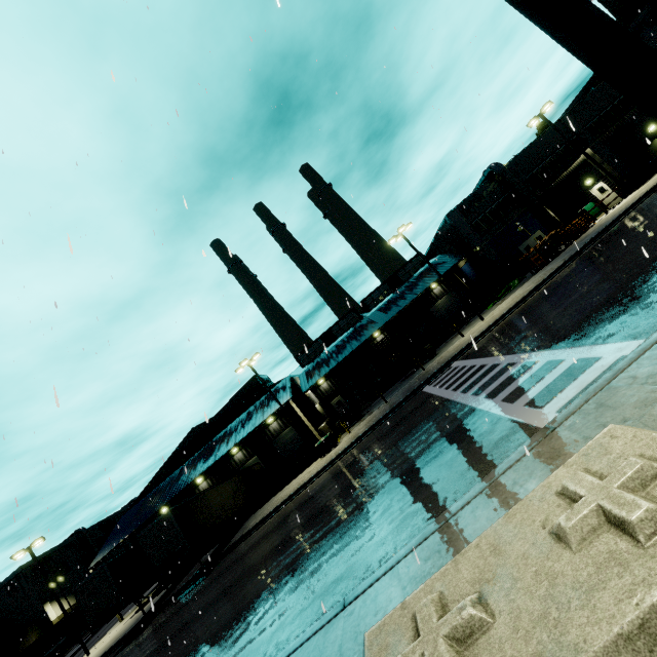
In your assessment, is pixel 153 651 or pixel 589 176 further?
pixel 589 176

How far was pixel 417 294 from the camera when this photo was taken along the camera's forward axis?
119 ft

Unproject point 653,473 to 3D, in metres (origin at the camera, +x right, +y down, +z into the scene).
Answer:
(1.39, 0.62, 1.41)

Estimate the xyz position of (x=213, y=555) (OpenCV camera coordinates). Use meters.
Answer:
(-8.15, 16.04, 23.17)

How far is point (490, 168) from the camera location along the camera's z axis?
35.2m

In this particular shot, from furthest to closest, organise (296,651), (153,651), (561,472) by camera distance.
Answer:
(153,651)
(296,651)
(561,472)

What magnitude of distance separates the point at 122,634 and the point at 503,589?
32.1 metres

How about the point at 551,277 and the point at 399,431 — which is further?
the point at 551,277

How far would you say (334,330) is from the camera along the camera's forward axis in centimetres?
4569

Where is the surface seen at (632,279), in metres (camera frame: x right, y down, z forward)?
(9.61, -1.54, 10.38)

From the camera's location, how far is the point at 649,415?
455 cm

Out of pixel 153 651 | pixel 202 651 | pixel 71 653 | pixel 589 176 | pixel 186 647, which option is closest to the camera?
pixel 202 651

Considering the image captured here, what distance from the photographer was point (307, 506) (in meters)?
16.3

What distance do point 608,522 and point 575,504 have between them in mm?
140

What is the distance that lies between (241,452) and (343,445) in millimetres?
17115

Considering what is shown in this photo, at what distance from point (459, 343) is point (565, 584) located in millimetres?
24963

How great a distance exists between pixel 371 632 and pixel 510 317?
21308 mm

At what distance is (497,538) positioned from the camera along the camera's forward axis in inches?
69.9

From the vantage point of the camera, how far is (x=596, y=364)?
7.41m

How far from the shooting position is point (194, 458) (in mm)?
35125

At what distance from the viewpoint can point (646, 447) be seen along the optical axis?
158 centimetres

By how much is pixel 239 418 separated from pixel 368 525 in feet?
95.4
